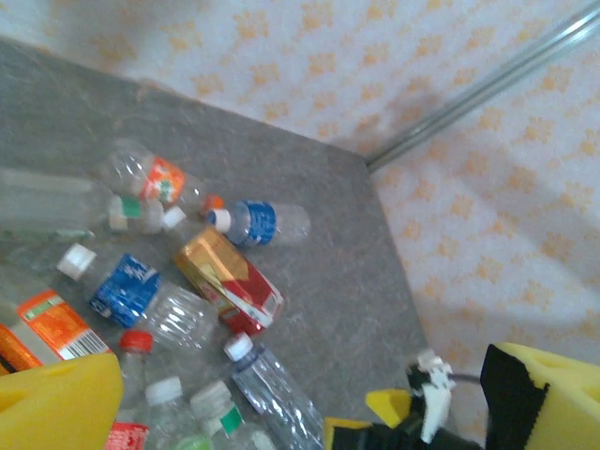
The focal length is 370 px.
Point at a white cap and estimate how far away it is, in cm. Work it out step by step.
Pixel: (78, 258)
Endpoints: (66, 275), (85, 247)
Size in the image = √((85 − 66)² + (275 − 247)²) = 34 px
Real size ≈ 3.1 cm
Depth = focal length × real size / size in the image = 370 × 3.1 / 34 = 33.7 cm
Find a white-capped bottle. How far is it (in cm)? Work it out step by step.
Pixel: (250, 224)
Endpoints: (258, 202), (258, 245)
Size in the image = 245 − 202 = 43 px
Real size ≈ 6.0 cm
Depth = focal length × real size / size in the image = 370 × 6.0 / 43 = 51.6 cm
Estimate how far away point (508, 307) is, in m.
0.70
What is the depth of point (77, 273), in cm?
34.7
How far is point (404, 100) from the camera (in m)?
0.75
